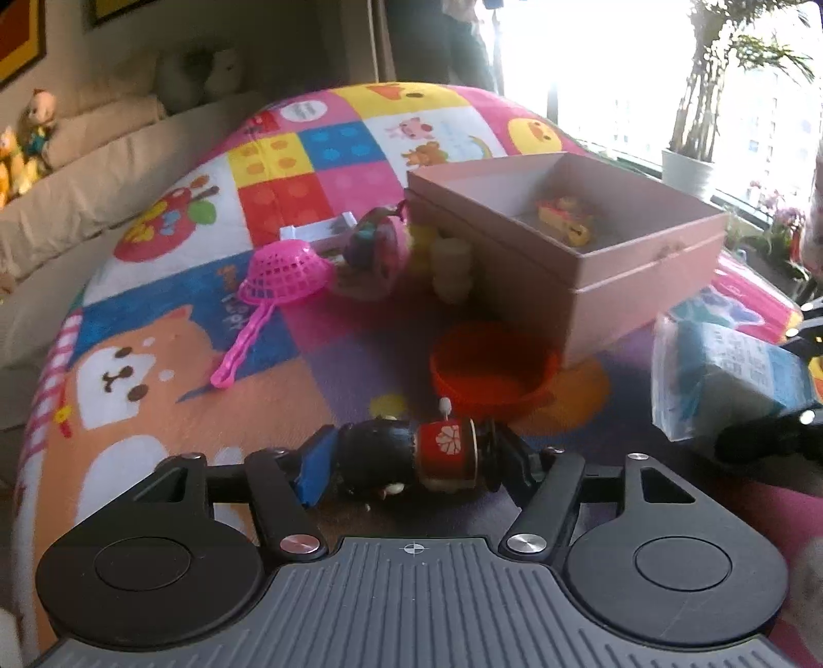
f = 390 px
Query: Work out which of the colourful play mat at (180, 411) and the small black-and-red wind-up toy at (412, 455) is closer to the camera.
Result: small black-and-red wind-up toy
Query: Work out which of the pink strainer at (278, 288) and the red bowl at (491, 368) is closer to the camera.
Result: red bowl
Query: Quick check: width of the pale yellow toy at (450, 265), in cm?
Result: 2.6
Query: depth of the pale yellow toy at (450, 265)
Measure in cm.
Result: 23.9
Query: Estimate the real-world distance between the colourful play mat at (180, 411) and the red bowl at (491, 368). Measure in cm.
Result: 18.0
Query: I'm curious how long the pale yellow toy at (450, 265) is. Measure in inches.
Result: 1.7
